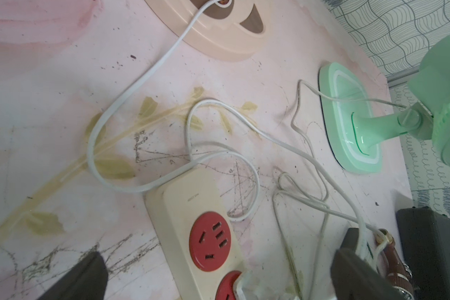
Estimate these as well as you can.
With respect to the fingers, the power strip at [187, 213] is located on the left.
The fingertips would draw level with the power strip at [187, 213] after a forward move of 6 centimetres.
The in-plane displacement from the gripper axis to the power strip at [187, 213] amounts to 2 centimetres to the left and 4 centimetres down.
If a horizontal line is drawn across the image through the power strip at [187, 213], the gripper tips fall below it.
